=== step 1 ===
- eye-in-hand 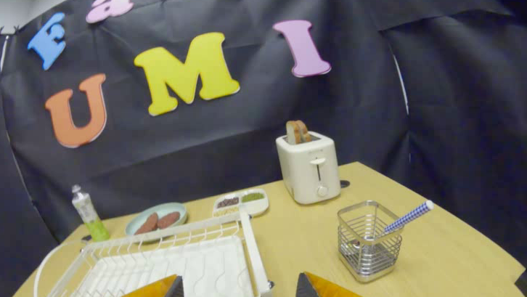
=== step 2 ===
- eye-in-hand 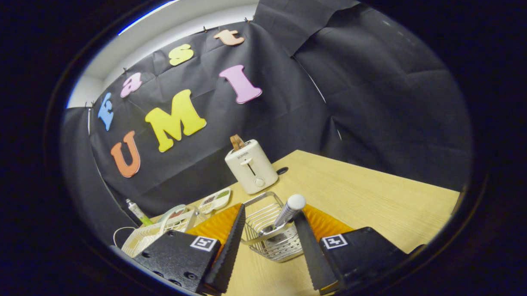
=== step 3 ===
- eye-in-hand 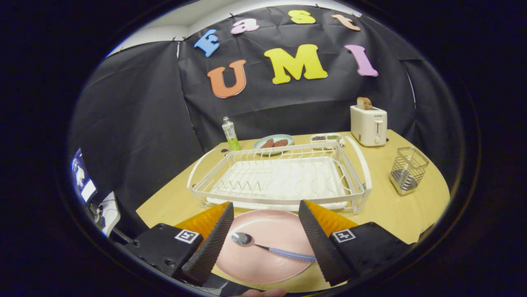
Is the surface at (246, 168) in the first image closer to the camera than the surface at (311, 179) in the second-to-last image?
No
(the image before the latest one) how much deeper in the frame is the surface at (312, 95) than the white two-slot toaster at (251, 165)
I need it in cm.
38
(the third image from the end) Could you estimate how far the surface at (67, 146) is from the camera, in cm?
70
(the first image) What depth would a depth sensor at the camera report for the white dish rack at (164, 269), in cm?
37
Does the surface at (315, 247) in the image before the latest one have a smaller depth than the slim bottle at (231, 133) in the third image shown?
Yes
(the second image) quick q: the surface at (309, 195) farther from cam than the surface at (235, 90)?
No
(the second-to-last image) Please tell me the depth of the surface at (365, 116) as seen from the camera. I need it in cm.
55
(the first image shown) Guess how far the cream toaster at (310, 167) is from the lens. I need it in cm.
54
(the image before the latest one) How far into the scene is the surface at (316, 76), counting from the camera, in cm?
71
